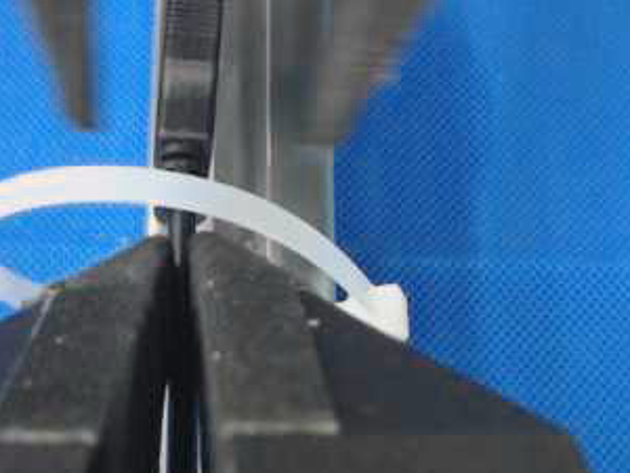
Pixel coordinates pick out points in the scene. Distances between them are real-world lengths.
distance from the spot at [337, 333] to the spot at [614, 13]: 17.4 cm
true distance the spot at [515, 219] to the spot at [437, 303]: 2.2 cm
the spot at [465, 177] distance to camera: 24.8 cm
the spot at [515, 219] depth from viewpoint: 24.6 cm
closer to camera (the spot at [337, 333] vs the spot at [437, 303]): the spot at [337, 333]
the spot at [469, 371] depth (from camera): 23.2 cm
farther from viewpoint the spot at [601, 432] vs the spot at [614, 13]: the spot at [614, 13]
